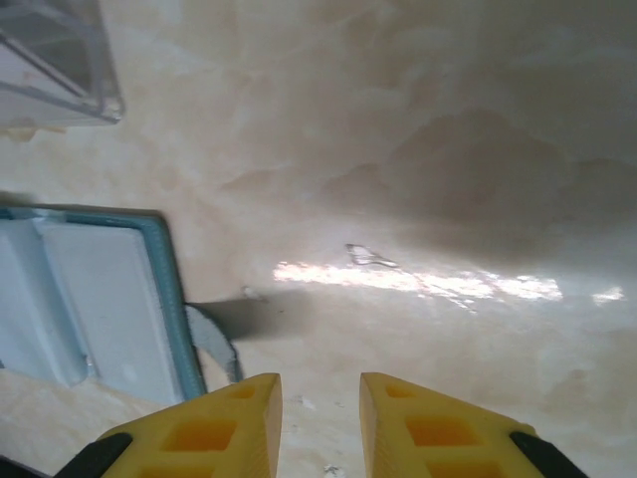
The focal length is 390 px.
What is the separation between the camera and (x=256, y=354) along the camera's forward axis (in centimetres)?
17.1

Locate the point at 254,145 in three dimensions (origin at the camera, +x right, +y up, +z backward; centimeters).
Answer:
(-2.2, 3.3, -13.2)

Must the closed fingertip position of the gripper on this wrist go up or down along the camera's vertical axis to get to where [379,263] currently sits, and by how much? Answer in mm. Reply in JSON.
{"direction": "up", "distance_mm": 29}

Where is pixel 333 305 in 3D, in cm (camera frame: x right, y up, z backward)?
(0.6, -2.3, -14.4)

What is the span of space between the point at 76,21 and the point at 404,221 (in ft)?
0.451

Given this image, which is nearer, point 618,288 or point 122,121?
point 618,288

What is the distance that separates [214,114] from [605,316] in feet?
0.444

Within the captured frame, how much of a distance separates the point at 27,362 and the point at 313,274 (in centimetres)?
18.9

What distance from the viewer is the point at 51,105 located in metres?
0.161

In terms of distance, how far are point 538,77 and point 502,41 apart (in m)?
0.012

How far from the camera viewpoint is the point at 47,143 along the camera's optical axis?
0.561 ft

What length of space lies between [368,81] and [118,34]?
0.302 ft

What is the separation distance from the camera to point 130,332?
0.185m

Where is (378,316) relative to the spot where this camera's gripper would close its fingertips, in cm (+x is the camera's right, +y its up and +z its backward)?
(2.1, 1.0, -4.5)

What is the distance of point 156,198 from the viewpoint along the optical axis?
158 mm

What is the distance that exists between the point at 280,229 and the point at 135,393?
5.32 inches

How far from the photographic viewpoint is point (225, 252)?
155 millimetres

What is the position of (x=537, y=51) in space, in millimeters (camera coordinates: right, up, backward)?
(52, 46, -92)

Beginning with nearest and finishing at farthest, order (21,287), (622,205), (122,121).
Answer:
(622,205)
(122,121)
(21,287)

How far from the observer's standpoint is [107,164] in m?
0.162

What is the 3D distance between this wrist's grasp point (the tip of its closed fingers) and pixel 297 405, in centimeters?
8.8

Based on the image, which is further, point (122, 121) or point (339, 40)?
point (122, 121)

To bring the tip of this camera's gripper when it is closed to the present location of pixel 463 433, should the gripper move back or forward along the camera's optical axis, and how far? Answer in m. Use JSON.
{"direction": "back", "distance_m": 0.026}

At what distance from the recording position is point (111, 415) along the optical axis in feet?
0.801

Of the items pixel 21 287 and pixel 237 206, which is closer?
pixel 237 206

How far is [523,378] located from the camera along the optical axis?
0.414ft

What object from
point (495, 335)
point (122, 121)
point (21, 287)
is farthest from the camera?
point (21, 287)
